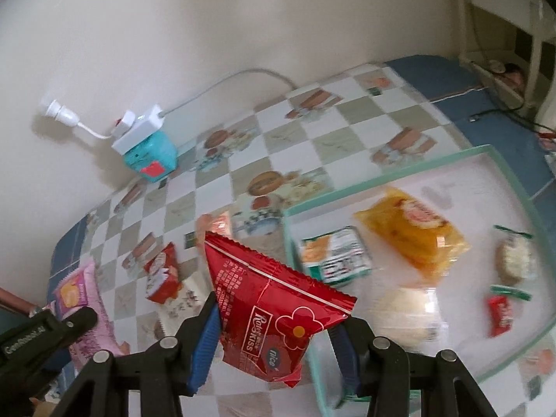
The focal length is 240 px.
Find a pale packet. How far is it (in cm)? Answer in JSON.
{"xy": [404, 314], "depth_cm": 15.6}
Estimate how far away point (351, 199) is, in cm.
25.4
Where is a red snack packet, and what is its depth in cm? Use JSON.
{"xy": [268, 310], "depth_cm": 9.3}
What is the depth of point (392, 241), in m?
0.202
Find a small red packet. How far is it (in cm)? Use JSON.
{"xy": [161, 278], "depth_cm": 26.7}
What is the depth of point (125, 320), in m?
0.315
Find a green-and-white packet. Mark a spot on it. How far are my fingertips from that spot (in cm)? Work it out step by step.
Where the fingertips would meet: at (273, 299), depth: about 12.9 cm
Green-and-white packet: at (336, 259), depth: about 21.3 cm
Ahead = object depth - fingertip depth = 21.3 - 12.9 = 8.4 cm
Right of the fingertips: about 5.8 cm
Down from the fingertips: about -1.3 cm
Total distance = sqrt(ahead^2 + right^2 + down^2) = sqrt(8.4^2 + 5.8^2 + (-1.3)^2) = 10.3 cm
